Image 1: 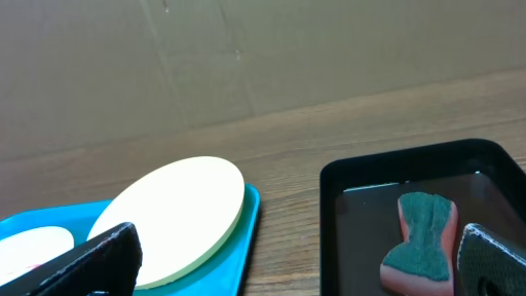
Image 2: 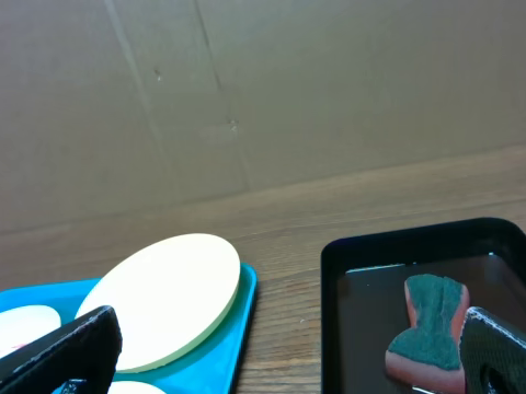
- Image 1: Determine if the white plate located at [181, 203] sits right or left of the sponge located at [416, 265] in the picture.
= left
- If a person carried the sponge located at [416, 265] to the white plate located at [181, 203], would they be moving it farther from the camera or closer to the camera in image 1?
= farther
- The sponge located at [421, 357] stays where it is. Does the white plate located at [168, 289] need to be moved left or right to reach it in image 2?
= right
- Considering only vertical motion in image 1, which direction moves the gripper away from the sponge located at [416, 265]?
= up
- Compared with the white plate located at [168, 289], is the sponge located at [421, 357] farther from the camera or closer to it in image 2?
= closer
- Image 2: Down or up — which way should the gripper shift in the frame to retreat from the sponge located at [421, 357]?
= up
